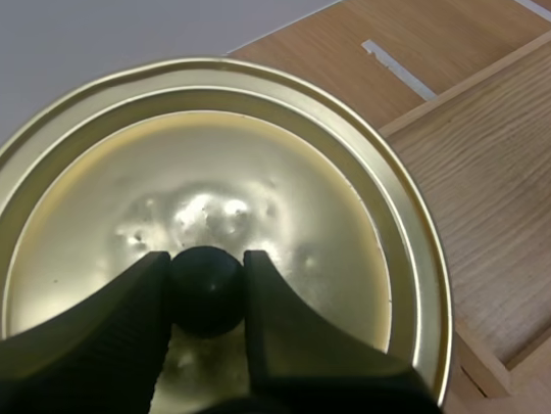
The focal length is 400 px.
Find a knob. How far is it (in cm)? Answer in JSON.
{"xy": [208, 293], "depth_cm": 10.7}
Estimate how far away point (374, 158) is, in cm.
14.5
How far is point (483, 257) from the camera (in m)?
0.246
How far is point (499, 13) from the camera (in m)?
0.374
